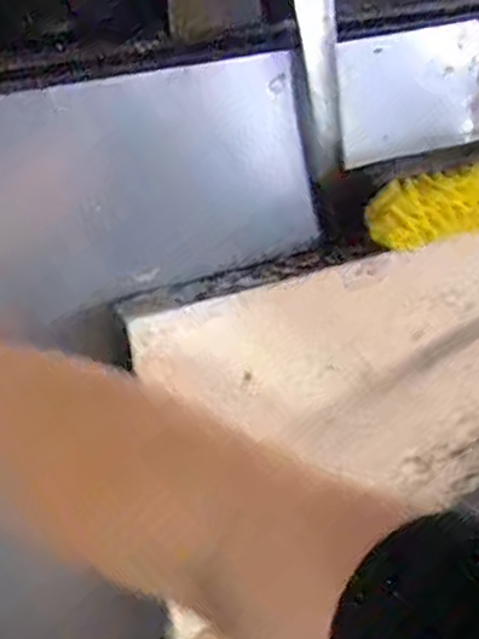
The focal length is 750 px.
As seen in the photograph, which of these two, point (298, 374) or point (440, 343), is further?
point (440, 343)

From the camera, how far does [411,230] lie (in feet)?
1.58

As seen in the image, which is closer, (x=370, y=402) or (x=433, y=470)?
(x=370, y=402)

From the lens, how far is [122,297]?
45.4 cm

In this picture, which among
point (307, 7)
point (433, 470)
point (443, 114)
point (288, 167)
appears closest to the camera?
point (307, 7)

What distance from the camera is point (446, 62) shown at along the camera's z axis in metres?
0.49

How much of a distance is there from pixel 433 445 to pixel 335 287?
0.707 ft

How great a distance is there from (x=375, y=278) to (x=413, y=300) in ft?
0.15

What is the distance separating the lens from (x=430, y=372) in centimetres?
58.1

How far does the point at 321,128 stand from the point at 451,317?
0.19 m

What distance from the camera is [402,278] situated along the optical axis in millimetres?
507

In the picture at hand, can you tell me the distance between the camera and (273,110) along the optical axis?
1.441ft

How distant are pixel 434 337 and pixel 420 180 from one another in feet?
0.45

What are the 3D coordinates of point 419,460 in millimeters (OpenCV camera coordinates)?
(153, 120, 626)

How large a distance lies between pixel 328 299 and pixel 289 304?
0.03 metres

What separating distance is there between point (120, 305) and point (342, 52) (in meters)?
0.28

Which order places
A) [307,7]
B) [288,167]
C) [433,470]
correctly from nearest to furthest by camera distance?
[307,7], [288,167], [433,470]

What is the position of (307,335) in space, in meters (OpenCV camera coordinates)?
(0.046, 0.011, 0.497)

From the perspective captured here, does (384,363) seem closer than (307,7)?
No

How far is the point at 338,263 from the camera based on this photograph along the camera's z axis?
1.592ft

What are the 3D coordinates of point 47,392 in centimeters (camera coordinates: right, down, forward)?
(-7.6, 2.9, 30.2)

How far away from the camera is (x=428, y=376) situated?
22.92 inches

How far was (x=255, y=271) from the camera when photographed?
0.48 metres
